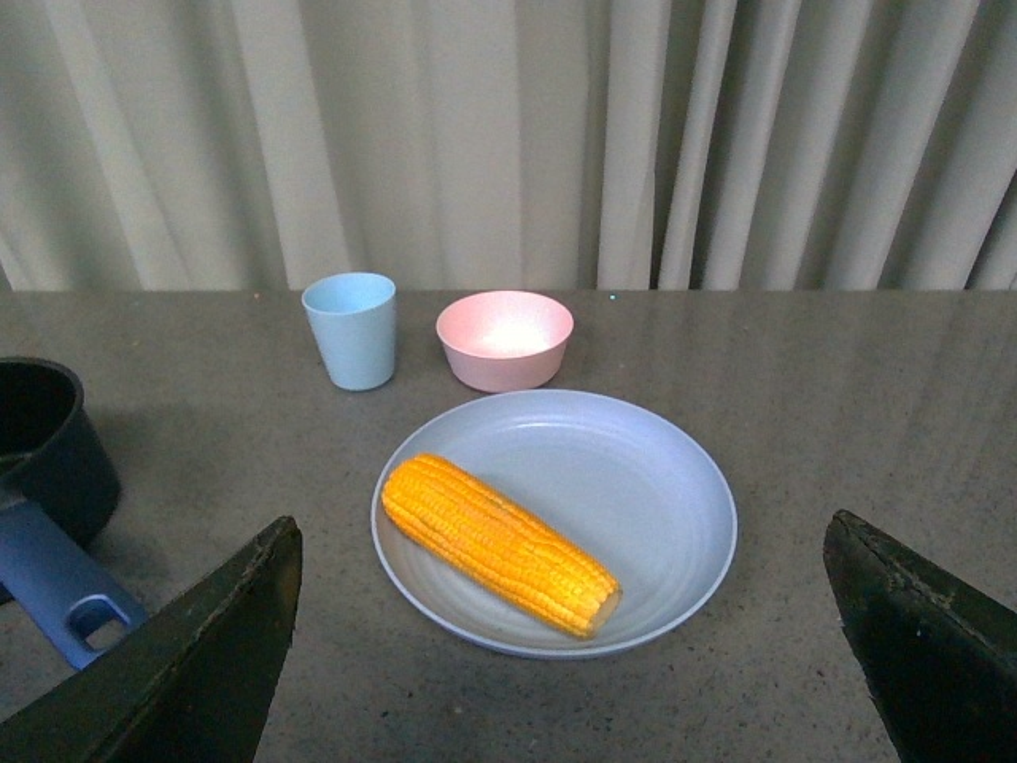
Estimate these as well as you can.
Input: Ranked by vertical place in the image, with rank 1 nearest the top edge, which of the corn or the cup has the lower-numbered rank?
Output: the cup
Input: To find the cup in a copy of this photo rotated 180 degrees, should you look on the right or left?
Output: right
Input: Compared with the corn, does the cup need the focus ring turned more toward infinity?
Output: yes
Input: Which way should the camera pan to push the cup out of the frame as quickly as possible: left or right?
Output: right
